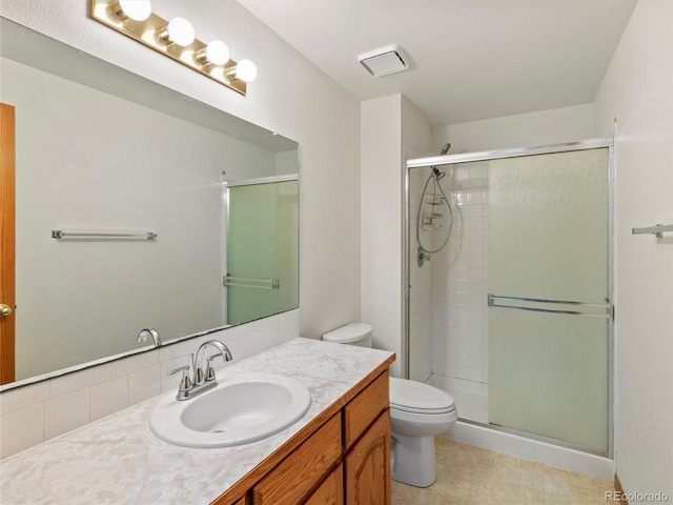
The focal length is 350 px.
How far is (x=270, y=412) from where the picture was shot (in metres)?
1.23

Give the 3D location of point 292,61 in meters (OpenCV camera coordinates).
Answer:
(-0.24, -1.03, 1.91)

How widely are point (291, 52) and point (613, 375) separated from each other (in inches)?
99.0

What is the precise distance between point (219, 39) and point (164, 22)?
288mm

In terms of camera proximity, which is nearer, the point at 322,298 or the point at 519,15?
the point at 519,15

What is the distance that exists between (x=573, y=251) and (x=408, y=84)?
4.82 feet

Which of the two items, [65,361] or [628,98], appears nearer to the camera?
[65,361]

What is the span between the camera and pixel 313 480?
101 cm

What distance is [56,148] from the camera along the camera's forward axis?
95cm

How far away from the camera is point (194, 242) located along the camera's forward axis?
1.37 metres

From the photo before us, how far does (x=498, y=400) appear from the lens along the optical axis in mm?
2309

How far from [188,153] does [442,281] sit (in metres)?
2.54

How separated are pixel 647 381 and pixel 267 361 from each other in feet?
5.18

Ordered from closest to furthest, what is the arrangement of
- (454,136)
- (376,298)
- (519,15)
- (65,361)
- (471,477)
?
(65,361) < (519,15) < (471,477) < (376,298) < (454,136)

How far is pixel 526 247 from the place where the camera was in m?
2.19

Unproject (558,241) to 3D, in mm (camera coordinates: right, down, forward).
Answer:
(1320, -66, 2098)

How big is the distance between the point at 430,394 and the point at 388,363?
65cm

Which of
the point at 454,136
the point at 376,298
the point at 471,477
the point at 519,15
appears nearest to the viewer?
the point at 519,15

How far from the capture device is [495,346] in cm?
232

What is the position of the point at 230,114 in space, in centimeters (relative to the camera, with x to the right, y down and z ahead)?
(-45, -59, 150)

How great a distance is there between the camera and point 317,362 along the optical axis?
1476 millimetres

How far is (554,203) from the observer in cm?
211
